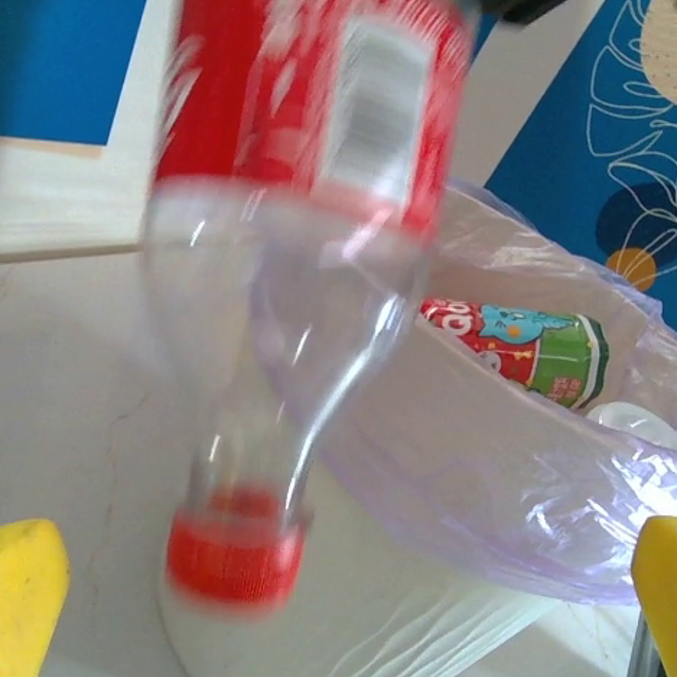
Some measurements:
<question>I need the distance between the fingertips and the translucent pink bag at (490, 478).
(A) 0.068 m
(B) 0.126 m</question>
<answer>B</answer>
